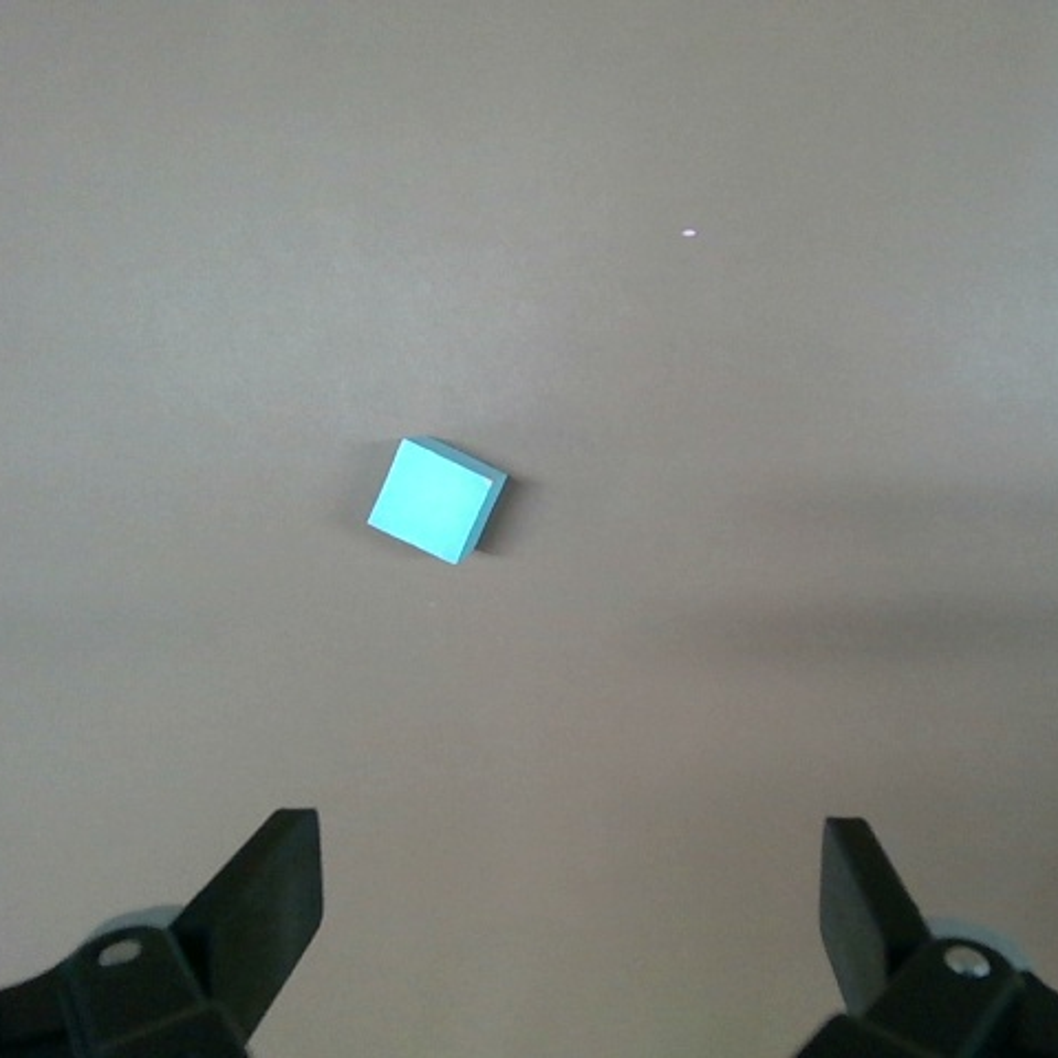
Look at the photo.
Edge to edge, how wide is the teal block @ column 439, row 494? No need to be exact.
approx. 7 cm
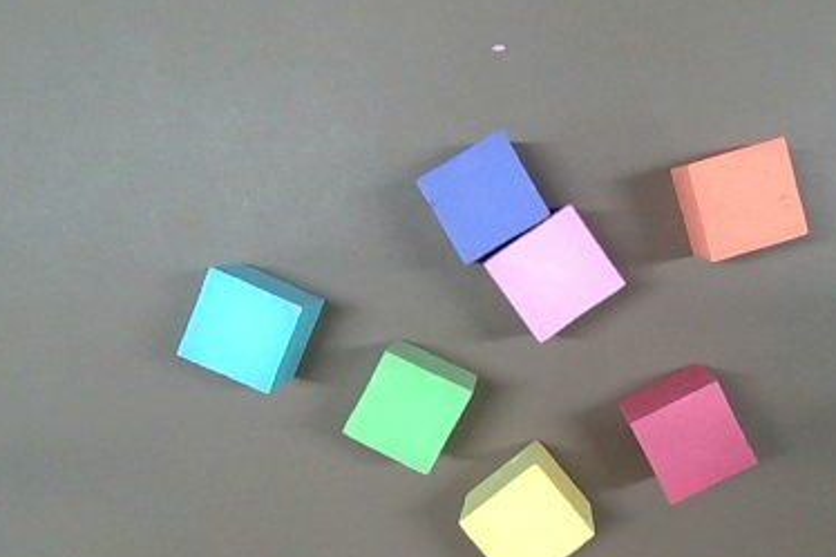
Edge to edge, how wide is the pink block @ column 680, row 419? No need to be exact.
approx. 6 cm
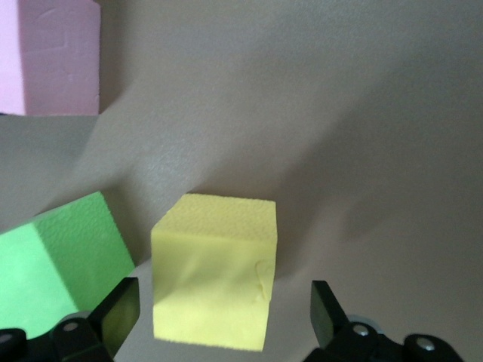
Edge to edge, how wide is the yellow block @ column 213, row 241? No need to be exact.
approx. 6 cm
